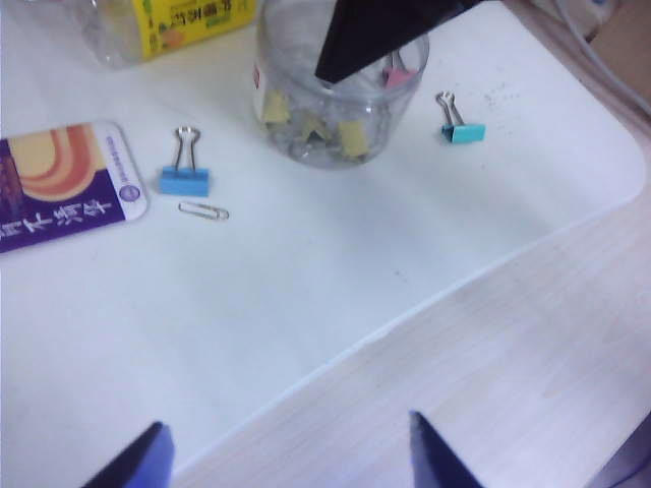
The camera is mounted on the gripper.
**Question:** Turned upside down by a half turn, would the image show the blue clip near (185, 179) in its left half?
**Answer:** No.

**Question:** From the camera's view, if a tape measure were pulled out from the gripper to reach the paper clip near (203, 211), which way would it extend, left or right?
**Answer:** Left.

**Question:** Relative to the paper clip near (203, 211), is a rightward gripper move in the camera view a move away from or toward it?
**Answer:** Away from.

**Question:** If the camera image were accidentally flipped horizontally twice, which side of the gripper would the blue clip near (185, 179) be on, left or right?
**Answer:** Left.

